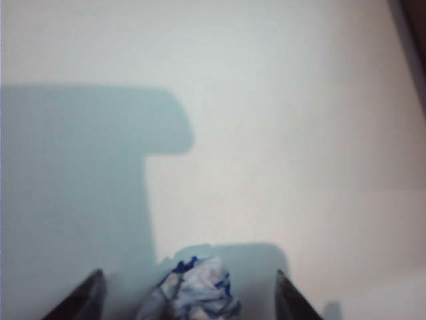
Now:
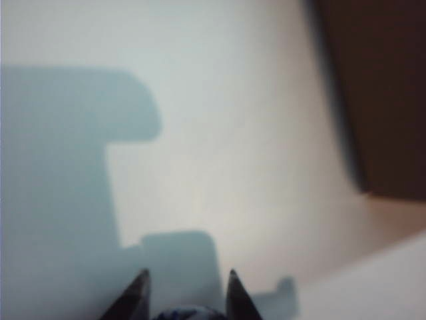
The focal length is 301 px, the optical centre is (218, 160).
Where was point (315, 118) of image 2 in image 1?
[408, 104]
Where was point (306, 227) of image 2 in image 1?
[395, 216]
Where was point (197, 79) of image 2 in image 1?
[292, 58]
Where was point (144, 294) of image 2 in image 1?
on the gripper
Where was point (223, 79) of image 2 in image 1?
[318, 59]
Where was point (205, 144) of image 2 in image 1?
[296, 122]
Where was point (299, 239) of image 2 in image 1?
[388, 227]
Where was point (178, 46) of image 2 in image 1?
[276, 26]
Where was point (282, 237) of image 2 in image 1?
[370, 223]
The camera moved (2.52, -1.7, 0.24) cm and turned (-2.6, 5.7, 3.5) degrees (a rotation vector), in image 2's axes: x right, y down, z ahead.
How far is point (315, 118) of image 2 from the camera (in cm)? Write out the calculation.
Same point in image 1: (408, 104)
Lens distortion: small
With the camera's turn undone = (408, 104) rotated by (2.6, -5.7, -3.5) degrees = (366, 83)
Parallax in x = 366 − 315 = 51 px
Pixels from centre = 366 − 218 = 148 px
Depth = (focal length × move right − pixels from centre × move ahead) ÷ parallax = (301 × 2.52 − 148 × 0.24) ÷ 51 = (758.52 − 35.52) ÷ 51 = 723 ÷ 51 = 14.2 cm
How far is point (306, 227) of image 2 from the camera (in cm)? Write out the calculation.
Same point in image 1: (395, 216)
Lens distortion: small
With the camera's turn undone = (395, 216) rotated by (2.6, -5.7, -3.5) degrees = (358, 190)
Parallax in x = 358 − 306 = 52 px
Pixels from centre = 358 − 218 = 140 px
Depth = (focal length × move right − pixels from centre × move ahead) ÷ parallax = (301 × 2.52 − 140 × 0.24) ÷ 52 = (758.52 − 33.6) ÷ 52 = 724.92 ÷ 52 = 13.9 cm
